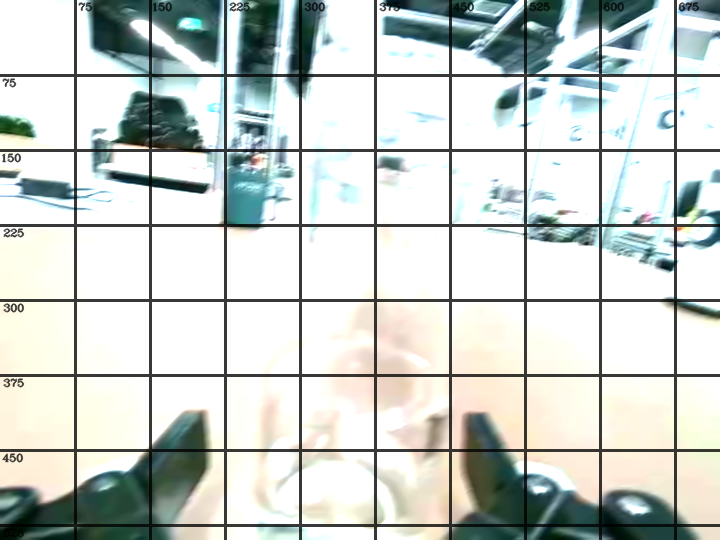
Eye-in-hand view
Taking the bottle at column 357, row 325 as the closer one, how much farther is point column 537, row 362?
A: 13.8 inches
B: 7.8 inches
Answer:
B
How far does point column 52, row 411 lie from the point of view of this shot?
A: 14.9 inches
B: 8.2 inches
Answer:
B
